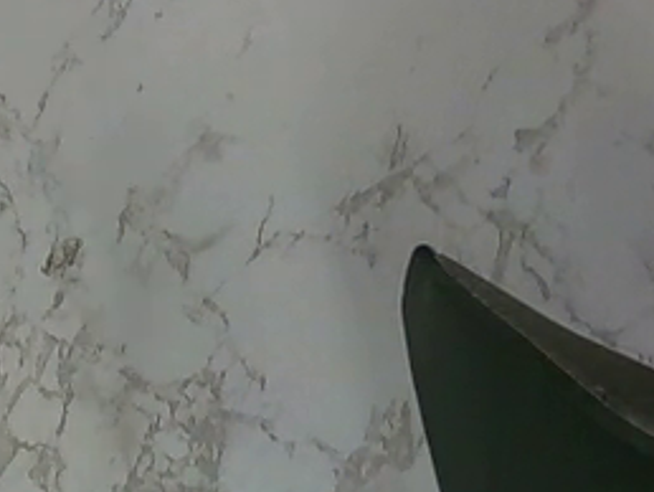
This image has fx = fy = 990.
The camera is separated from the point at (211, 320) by 0.24 metres.
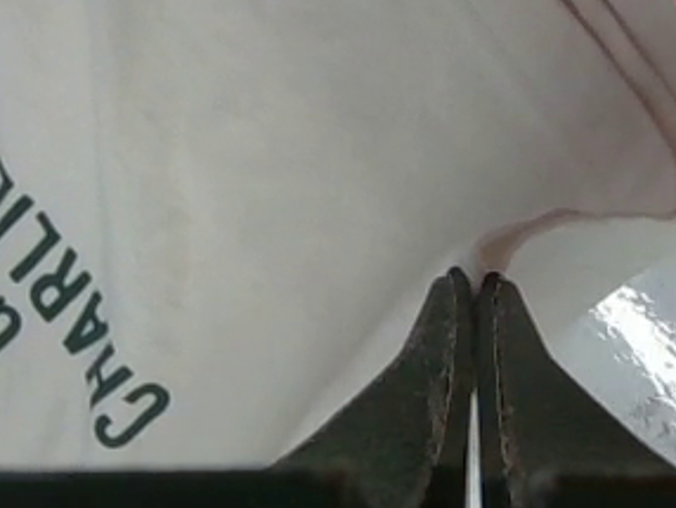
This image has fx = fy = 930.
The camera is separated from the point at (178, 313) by 0.30 metres.
